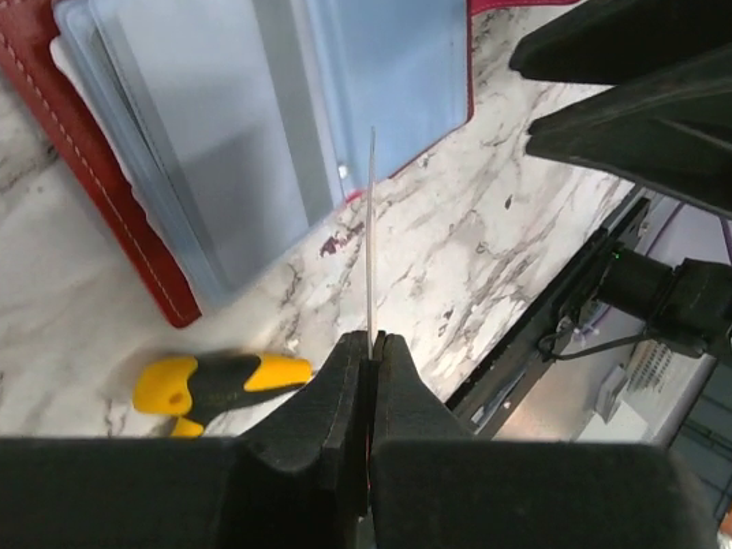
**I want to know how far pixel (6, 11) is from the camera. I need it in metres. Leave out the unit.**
0.112

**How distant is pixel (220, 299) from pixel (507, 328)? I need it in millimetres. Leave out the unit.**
305

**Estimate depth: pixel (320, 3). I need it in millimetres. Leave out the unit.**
157

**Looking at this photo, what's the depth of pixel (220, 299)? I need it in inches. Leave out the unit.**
6.9

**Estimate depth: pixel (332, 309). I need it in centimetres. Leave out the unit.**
24.4

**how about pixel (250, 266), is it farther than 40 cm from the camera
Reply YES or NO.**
NO

